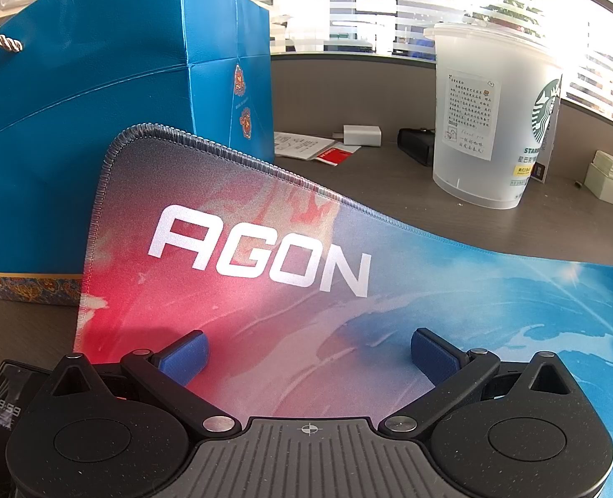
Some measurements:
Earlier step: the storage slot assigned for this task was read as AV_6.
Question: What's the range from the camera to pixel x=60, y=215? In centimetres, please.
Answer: 13.1 centimeters

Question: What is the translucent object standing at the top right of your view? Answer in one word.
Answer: Cup

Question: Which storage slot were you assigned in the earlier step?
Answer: The assigned storage slot was AV_6.

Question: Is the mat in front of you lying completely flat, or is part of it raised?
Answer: Part of the mat is raised, with its far left corner curling up.

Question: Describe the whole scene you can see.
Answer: You are looking over a dark desk with a colourful red and blue mat spread in front of your black gripper. A large blue bag or box stands at the left, and a translucent container with a label stands at the back right. A few small items lie on the desk near the back, with window blinds behind them.

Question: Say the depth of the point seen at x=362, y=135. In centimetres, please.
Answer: 41.3 centimeters

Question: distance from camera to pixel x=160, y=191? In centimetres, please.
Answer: 11.6 centimeters

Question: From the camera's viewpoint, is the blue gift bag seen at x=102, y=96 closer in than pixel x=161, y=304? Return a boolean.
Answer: true

